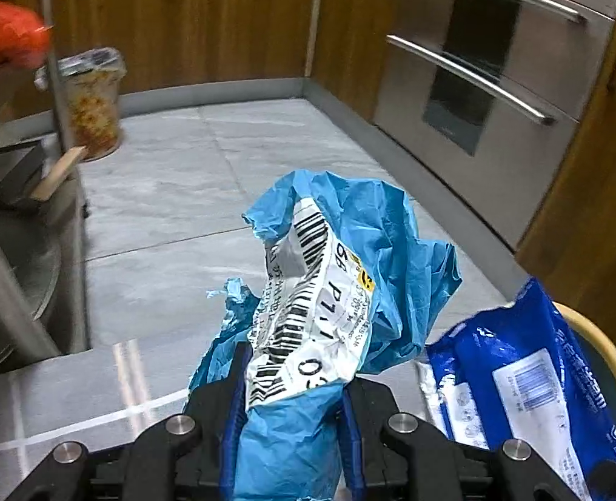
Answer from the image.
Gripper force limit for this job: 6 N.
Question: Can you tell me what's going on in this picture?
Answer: A black gripper is holding up a crumpled blue plastic package with a printed white label, in a room with a grey tiled floor and wooden panels.

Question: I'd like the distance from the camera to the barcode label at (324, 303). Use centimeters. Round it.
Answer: 10 cm

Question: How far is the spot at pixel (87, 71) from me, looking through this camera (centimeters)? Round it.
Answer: 78 cm

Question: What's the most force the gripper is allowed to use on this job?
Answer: The gripper force limit is 6 N.

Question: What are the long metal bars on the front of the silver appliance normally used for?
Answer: They are handles for pulling the appliance open.

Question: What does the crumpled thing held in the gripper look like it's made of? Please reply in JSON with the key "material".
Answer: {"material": "plastic"}

